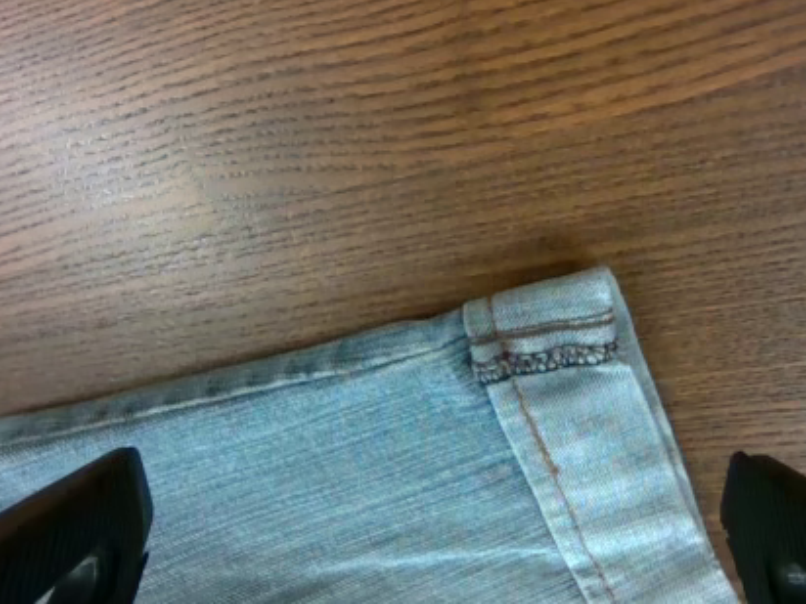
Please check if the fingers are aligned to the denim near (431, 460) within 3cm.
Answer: No.
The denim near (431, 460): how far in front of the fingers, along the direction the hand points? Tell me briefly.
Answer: Still 5.6cm.
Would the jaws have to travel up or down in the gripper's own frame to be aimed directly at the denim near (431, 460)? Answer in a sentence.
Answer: It's down in the gripper's frame.
